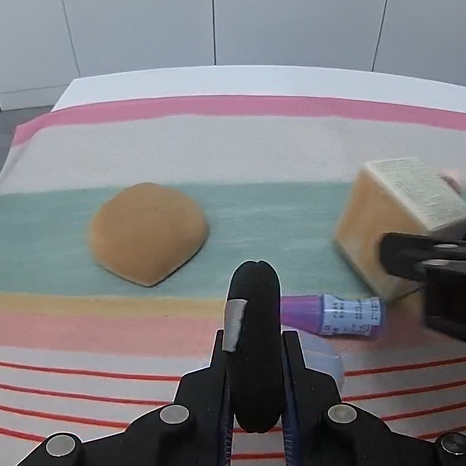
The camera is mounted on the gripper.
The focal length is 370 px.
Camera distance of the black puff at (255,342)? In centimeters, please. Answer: 8.9
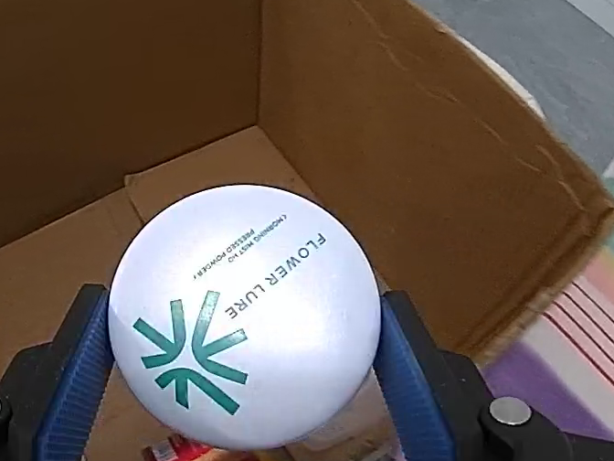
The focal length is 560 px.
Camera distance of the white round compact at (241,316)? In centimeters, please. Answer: 10.8
